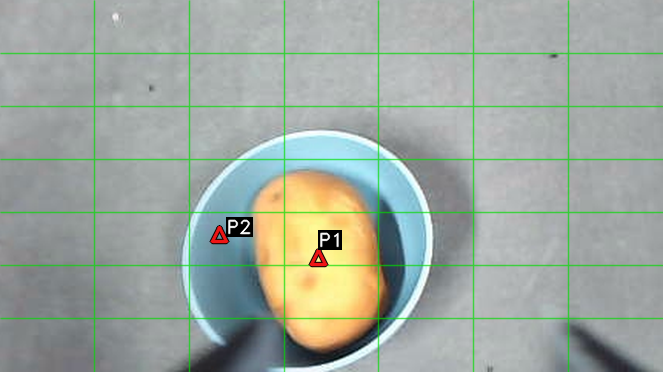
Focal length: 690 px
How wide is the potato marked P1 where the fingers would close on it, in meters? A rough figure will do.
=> roughly 0.06 m
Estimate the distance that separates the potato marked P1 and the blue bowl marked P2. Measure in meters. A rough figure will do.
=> roughly 0.06 m
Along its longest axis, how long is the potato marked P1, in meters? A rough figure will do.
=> roughly 0.09 m
